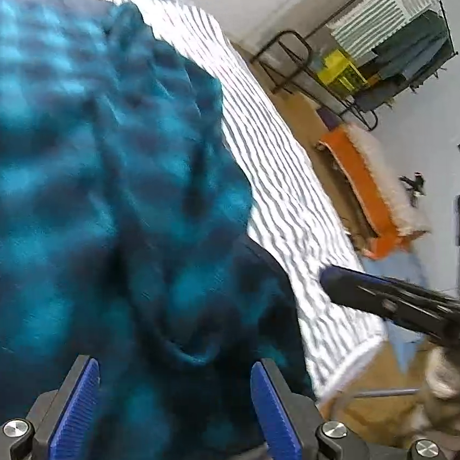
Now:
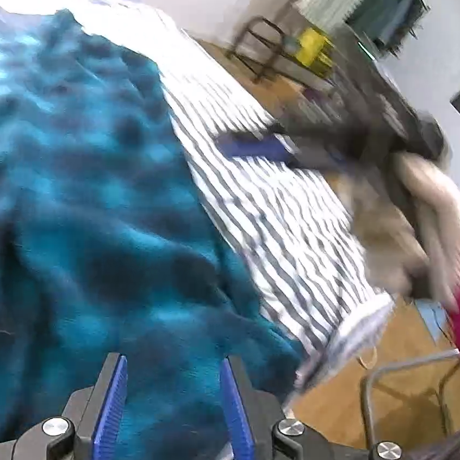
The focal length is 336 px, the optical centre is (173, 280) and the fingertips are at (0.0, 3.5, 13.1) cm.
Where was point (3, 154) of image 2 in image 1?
[88, 167]
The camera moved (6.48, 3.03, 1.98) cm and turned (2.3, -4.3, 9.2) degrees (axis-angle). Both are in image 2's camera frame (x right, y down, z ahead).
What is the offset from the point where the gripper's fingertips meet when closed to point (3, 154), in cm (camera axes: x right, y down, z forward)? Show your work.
Same point in image 1: (88, 167)
Lens distortion: too large to triangulate
Depth ~ 20.6 cm
Right of the camera ~ -12.2 cm
Down from the camera ~ -9.1 cm
From the fingertips = (right, down, depth) - fingertips = (-12.2, -9.1, 20.6) - (0.0, 3.5, 13.1) = (-12.2, -12.6, 7.5) cm
Is that point where the fingertips would close? no
